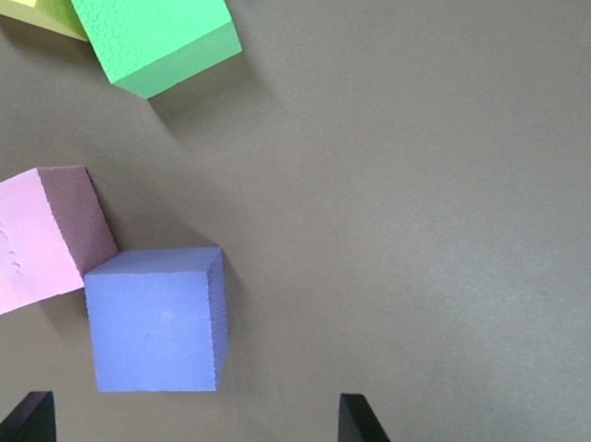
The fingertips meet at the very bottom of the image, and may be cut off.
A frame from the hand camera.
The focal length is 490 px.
- left-right and up-down from the gripper axis to the pink block seen at (11, 245) (inches; count right and down as positive): [-3.7, -2.1]
- depth reading for the pink block seen at (11, 245) (inches): 9.1
- vertical fingertip jog to the green block seen at (151, 9) in wrist frame (inches; use signs: + is down): -6.2
- gripper approach offset of the green block seen at (151, 9) (inches): 2.2
- the green block seen at (151, 9) left/right of gripper: left
